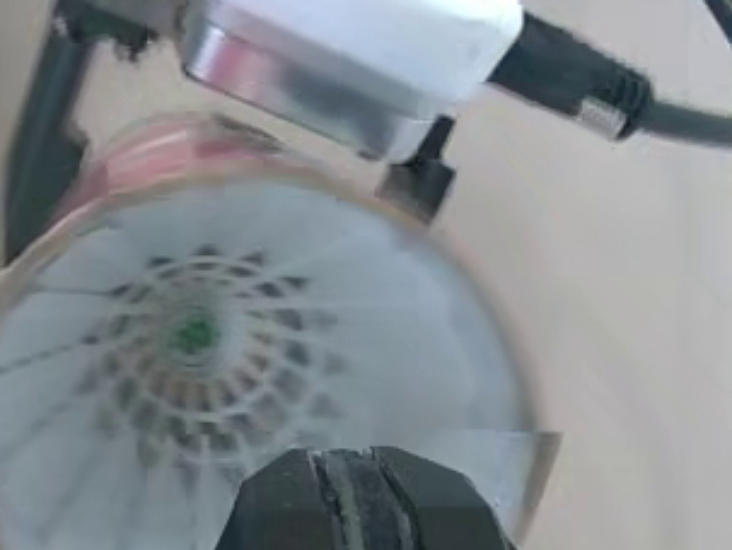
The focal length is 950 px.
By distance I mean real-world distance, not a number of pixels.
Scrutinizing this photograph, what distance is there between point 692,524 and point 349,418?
0.651 feet

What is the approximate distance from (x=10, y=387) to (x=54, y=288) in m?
0.015

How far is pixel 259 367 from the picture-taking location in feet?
0.471

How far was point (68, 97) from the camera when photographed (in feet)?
0.637

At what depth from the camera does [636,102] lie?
16.9cm

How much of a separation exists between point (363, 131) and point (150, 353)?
48 mm

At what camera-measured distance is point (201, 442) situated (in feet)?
0.471

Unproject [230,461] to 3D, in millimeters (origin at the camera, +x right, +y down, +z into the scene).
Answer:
(-21, 29, 144)

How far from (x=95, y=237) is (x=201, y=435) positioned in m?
0.038

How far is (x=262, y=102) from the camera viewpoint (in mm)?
148

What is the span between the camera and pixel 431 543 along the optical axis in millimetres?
70

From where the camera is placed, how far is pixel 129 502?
0.137 meters

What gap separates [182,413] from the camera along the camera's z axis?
0.143 m

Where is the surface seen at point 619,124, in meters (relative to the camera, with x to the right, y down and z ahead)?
(0.043, -0.025, 0.172)

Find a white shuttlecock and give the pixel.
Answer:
(213, 350)
